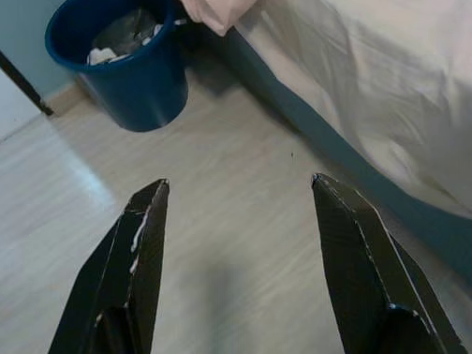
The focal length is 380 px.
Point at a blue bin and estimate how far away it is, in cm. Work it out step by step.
Position in the image: (140, 87)
Endpoints: (89, 90), (173, 5)
Size in pixels = √((173 − 89)² + (90 − 5)²) = 120 px
Actual size ≈ 26.5 cm
Depth = focal length × actual size ÷ size in pixels = 380 × 26.5 ÷ 120 = 83.9 cm
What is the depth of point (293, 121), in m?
0.90
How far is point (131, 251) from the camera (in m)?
0.08
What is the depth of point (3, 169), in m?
1.00
